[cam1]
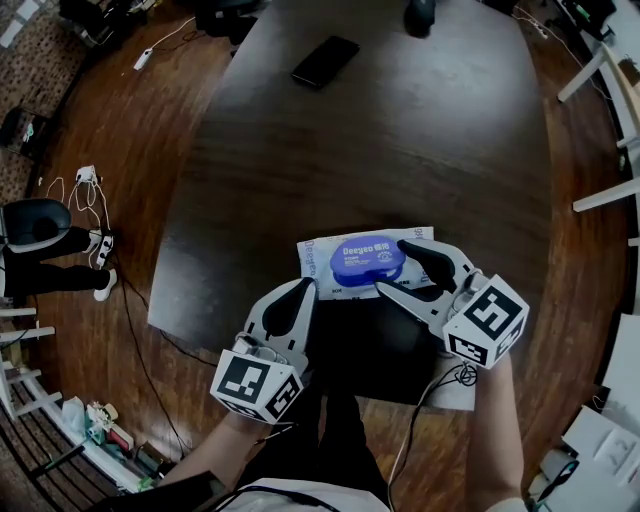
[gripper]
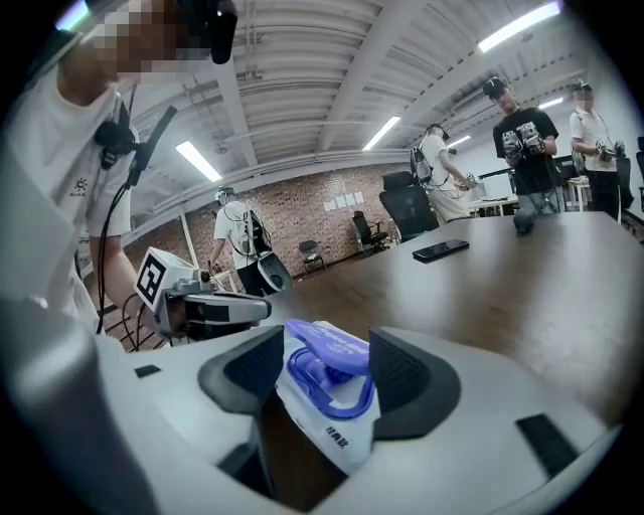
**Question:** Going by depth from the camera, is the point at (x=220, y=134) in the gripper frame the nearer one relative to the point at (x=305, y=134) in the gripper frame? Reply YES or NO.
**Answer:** YES

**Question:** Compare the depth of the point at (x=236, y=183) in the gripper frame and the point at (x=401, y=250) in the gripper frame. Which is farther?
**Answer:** The point at (x=236, y=183) in the gripper frame

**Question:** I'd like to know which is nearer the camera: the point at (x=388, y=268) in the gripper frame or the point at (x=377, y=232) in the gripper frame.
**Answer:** The point at (x=388, y=268) in the gripper frame

